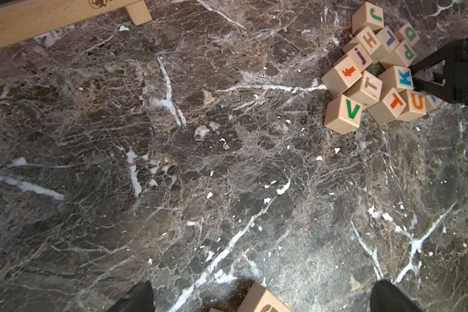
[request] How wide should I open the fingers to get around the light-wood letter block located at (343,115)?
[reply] 4.1 cm
